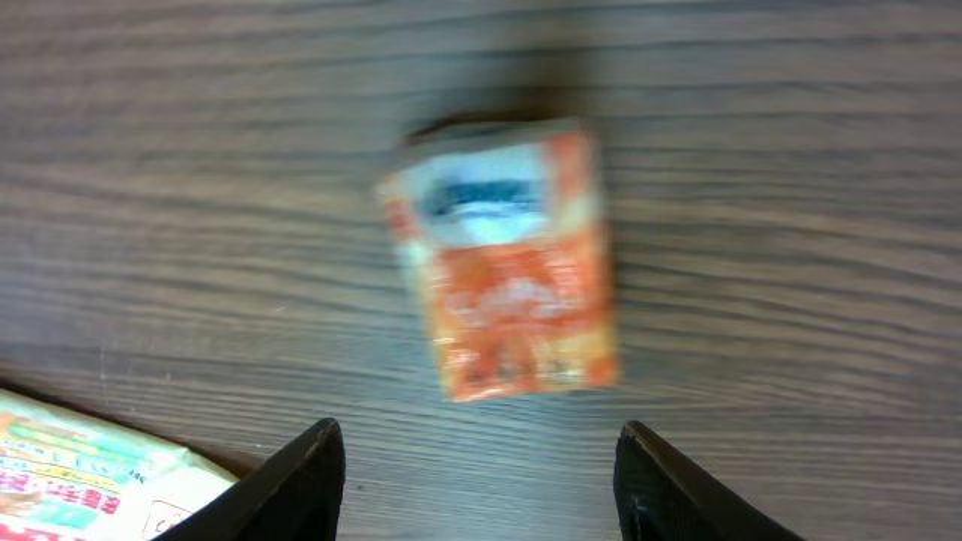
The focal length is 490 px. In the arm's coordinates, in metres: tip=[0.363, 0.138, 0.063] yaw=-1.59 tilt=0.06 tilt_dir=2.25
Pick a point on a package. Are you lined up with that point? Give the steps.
Package: at (489, 190)
Spot straight below the gripper: (483, 339)
Error right in the image ≈ 0.001 m
Error up in the image ≈ 0.040 m
Image right, in the arm's axes = (cos(yaw), sin(yaw)) = (cos(-1.59), sin(-1.59)) = (-0.019, -1.000)
Image up, in the arm's axes = (-sin(yaw), cos(yaw)) = (1.000, -0.019)
Move = error right × image right + error up × image up = 0.001 × (-0.019, -1.000) + 0.040 × (1.000, -0.019) = (0.040, -0.002) m
Target = tip + move = (0.363, 0.138) + (0.040, -0.002) = (0.403, 0.136) m
Distance to move = √(0.040² + (-0.002)²) = 0.040 m
Lined up (within 0.02 m)? 0.040 ≥ 0.02, so no
